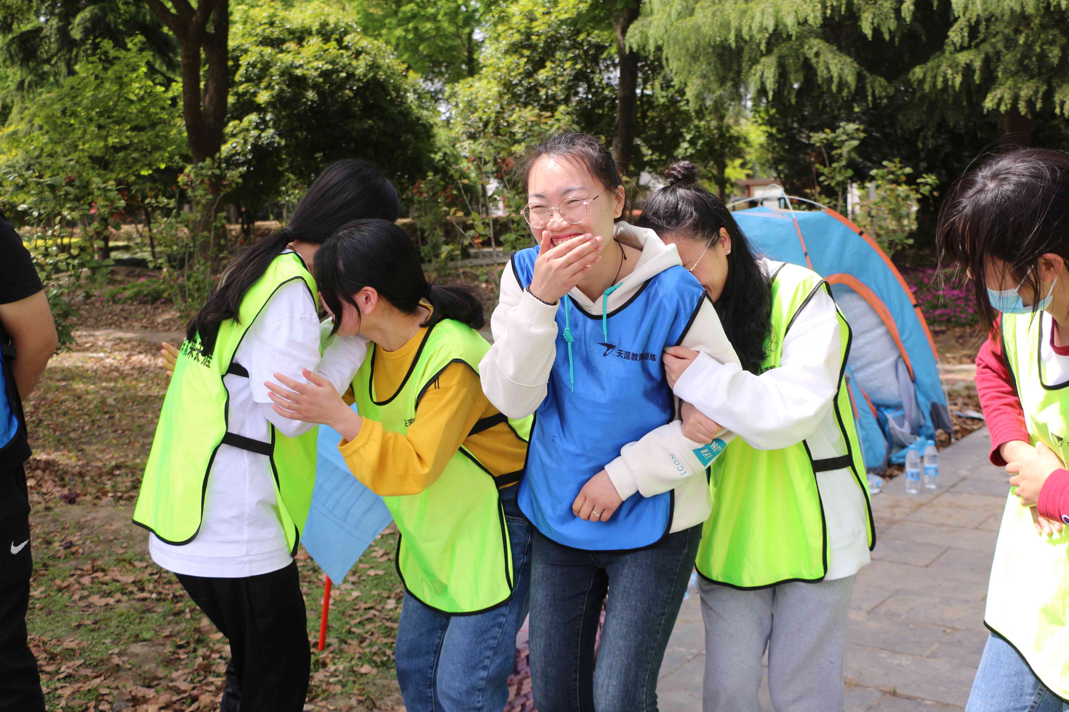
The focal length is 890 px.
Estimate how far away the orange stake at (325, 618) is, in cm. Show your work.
Edges: (328, 575), (320, 651)
True size ≈ 30.9 cm
Size in pixels = √((328 − 320)² + (651 − 575)²) = 76 px
Depth = focal length × true size ÷ size in pixels = 890 × 30.9 ÷ 76 = 361.9 cm
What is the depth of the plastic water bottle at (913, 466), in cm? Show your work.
Edges: (912, 446), (912, 493)
True size ≈ 31.3 cm
Size in pixels = 493 − 446 = 47 px
Depth = focal length × true size ÷ size in pixels = 890 × 31.3 ÷ 47 = 592.7 cm
